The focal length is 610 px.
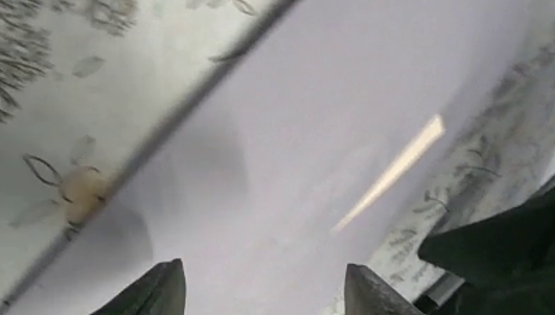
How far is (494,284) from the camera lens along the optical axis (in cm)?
25.9

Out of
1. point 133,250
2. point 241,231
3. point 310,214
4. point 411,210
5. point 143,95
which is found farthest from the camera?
point 411,210

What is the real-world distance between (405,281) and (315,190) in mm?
162

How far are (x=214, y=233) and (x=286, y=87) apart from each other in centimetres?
4.8

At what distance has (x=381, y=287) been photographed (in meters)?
0.122

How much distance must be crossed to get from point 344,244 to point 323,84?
0.096 m

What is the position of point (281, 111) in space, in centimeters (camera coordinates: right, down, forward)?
(0.1, -1.3, 17.1)

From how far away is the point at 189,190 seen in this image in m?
0.161

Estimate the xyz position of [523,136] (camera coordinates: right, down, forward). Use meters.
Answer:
(0.143, -0.012, 0.357)

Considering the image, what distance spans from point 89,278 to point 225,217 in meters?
0.045

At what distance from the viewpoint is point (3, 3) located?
10.0cm

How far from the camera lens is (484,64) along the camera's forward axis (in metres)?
0.255

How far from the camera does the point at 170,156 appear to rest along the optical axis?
14.8cm

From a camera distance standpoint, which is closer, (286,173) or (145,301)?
(145,301)

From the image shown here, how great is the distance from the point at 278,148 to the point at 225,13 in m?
0.053

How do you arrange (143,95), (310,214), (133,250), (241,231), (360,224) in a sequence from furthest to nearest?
(360,224) > (310,214) > (241,231) > (133,250) > (143,95)

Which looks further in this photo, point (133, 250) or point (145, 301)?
point (133, 250)

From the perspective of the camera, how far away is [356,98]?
196 millimetres

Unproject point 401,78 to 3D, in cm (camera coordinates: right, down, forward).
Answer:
(4.2, -2.6, 21.0)

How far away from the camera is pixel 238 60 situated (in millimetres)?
147

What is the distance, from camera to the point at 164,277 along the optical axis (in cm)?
12.8

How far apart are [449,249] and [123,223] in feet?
0.742

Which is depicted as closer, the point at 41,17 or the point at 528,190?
the point at 41,17
